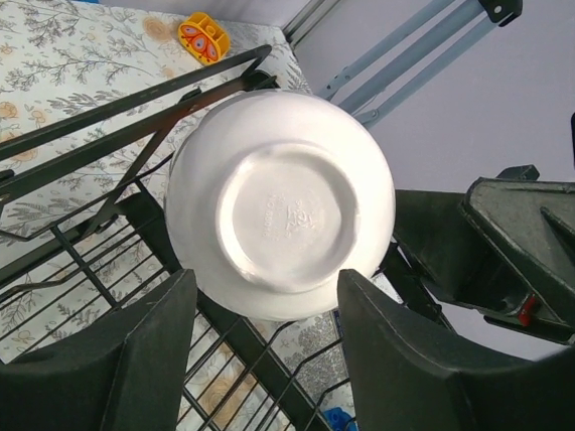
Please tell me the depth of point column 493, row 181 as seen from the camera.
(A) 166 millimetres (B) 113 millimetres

(A)

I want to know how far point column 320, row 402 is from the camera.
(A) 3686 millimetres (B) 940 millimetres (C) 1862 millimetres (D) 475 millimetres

(D)

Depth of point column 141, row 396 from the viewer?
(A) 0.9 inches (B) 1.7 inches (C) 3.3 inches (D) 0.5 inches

(C)

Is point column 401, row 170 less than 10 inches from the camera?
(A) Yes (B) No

(B)

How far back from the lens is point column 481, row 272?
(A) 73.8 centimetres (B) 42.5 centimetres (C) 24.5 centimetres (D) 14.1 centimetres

(C)

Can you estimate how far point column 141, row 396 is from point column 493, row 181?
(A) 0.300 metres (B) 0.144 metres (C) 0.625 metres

(B)

